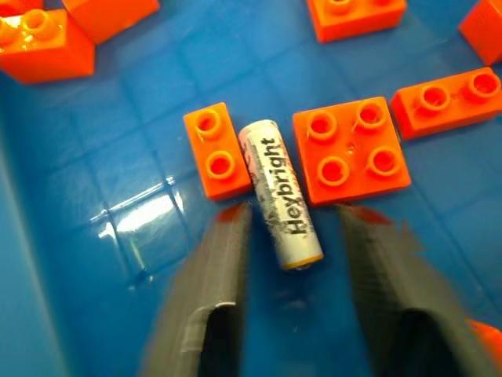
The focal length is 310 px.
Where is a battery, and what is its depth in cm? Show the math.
Location: (283, 206)
Edges: (254, 122), (304, 267)
Size in the image = √((304 − 254)² + (267 − 122)²) = 153 px
Physical size ≈ 5.0 cm
Depth = focal length × physical size ÷ size in the image = 310 × 5.0 ÷ 153 = 10.1 cm
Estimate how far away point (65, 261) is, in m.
0.11
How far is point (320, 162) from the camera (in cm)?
10.1
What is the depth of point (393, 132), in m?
0.10
